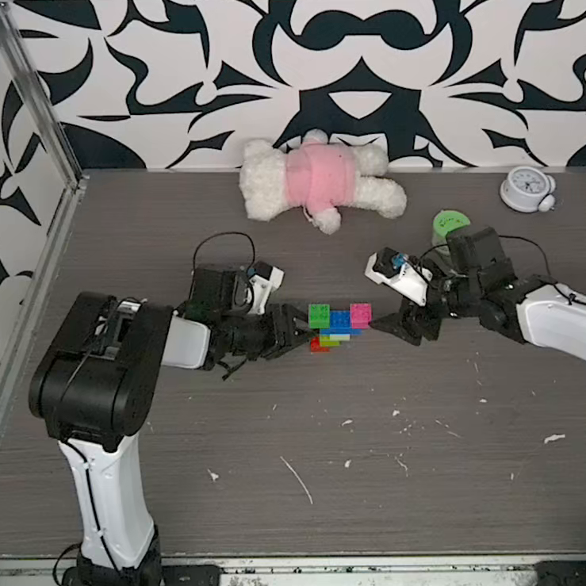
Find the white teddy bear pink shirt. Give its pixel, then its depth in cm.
(319, 175), 109.5 cm
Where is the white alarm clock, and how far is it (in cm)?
(526, 188), 116.0 cm
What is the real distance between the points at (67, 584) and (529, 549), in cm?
59.7
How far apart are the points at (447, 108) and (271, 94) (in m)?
0.340
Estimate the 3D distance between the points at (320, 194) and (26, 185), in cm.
53.7
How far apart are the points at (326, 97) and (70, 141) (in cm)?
52.7
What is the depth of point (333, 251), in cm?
111.5
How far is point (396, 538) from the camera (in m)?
0.804
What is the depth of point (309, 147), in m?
1.149
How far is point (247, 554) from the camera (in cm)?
78.4
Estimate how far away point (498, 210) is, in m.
1.166
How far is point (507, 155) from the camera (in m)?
1.252
